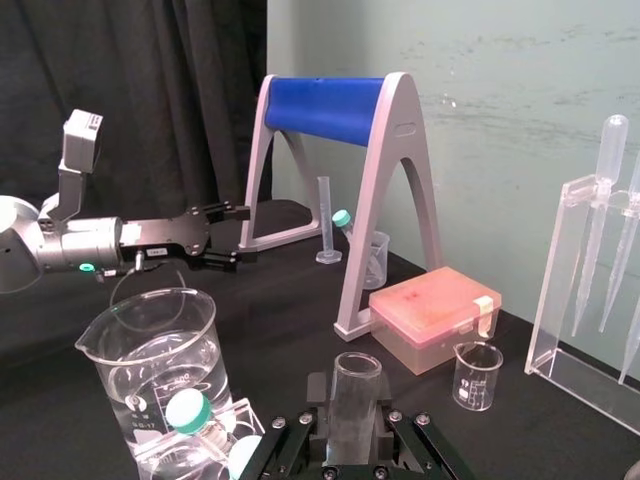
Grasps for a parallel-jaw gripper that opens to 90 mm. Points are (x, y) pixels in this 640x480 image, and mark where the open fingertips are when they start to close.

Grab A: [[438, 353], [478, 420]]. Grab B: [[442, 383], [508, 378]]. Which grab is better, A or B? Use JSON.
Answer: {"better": "B", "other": "blocked"}

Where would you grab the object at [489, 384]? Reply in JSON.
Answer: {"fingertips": [[439, 372], [511, 389]]}

